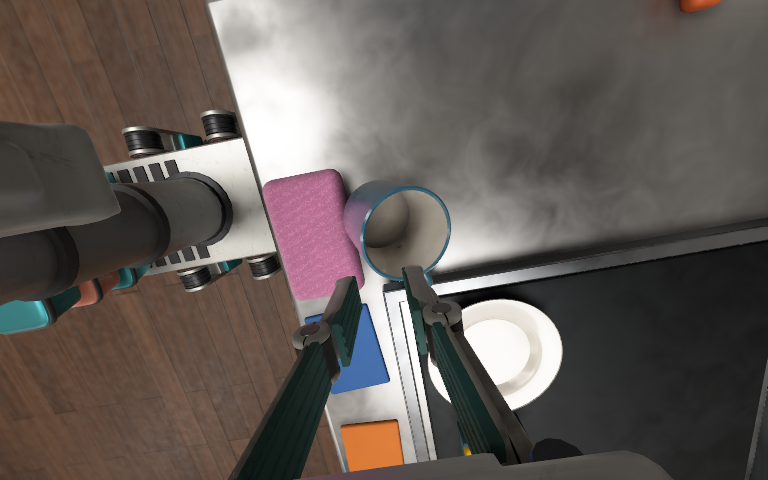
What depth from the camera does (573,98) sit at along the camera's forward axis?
1.032 feet

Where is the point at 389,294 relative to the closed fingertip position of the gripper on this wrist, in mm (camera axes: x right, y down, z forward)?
(8, 32, 180)

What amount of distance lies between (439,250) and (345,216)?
108 millimetres

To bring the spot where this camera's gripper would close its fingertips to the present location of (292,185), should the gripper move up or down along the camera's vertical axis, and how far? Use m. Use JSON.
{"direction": "up", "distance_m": 0.098}

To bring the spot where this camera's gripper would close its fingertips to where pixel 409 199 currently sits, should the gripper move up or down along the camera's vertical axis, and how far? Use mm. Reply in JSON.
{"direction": "up", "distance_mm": 84}

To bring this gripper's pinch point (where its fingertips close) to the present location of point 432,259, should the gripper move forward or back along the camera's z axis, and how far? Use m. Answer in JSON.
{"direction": "forward", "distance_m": 0.108}

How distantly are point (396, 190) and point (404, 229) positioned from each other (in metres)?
0.113

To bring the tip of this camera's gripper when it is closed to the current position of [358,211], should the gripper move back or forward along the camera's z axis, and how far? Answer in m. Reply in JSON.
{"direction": "forward", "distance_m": 0.092}

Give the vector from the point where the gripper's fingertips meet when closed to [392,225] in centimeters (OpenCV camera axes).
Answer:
(1.2, -5.4, 17.1)

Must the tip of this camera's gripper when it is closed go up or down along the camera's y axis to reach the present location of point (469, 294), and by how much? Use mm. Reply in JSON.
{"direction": "down", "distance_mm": 36}

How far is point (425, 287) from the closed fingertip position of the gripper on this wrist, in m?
0.033

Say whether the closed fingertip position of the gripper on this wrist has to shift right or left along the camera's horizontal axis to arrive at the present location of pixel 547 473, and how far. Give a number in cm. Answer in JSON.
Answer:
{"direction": "right", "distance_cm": 2.5}

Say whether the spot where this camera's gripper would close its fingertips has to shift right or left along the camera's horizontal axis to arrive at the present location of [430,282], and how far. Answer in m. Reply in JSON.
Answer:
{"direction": "right", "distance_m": 0.050}

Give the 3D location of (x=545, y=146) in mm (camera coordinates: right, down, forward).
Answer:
(190, -110, 328)

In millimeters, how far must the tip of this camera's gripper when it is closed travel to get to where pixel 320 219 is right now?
179

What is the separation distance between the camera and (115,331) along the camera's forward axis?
145.5 centimetres

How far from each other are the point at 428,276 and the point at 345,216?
0.362 feet

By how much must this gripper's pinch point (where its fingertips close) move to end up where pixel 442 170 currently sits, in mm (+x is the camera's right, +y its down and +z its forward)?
(72, -120, 166)

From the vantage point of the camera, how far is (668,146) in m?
0.328

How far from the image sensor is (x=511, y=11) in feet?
0.962
